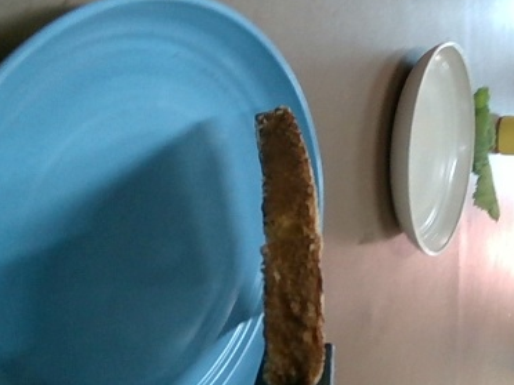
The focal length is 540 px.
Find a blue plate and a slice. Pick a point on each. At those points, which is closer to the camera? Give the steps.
Blue plate: at (67, 249), depth ≈ 18.6 cm
Slice: at (292, 249), depth ≈ 12.6 cm
Comparison: 12.6 < 18.6
Answer: slice
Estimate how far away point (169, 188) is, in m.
0.228
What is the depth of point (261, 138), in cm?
14.6
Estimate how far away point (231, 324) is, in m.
0.273
